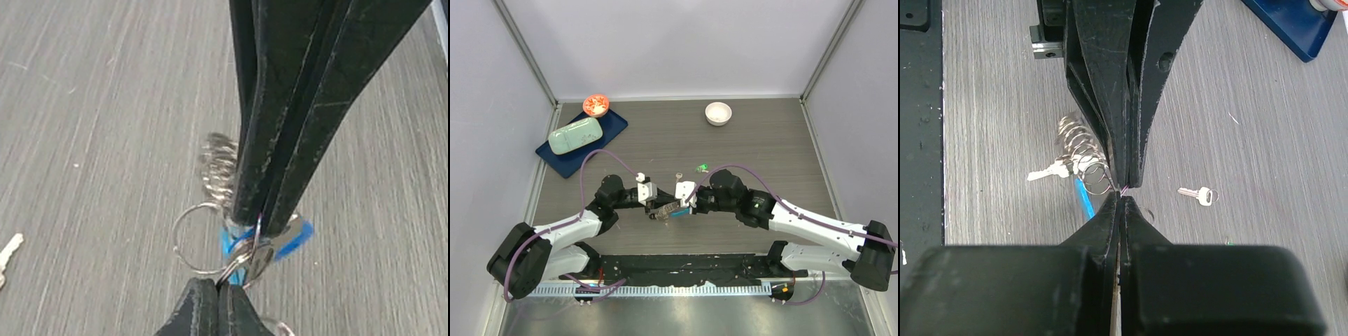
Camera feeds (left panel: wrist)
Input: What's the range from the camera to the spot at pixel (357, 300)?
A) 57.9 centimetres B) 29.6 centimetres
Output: B
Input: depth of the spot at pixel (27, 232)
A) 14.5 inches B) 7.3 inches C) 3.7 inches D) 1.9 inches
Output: A
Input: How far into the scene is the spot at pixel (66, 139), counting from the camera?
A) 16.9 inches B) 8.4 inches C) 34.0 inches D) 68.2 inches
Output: A
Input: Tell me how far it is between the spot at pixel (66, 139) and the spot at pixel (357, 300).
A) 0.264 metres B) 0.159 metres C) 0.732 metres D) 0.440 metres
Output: A
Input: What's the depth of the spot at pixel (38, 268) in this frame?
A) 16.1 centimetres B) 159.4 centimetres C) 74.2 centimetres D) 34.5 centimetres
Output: D
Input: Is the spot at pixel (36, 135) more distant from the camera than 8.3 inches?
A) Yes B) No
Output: A
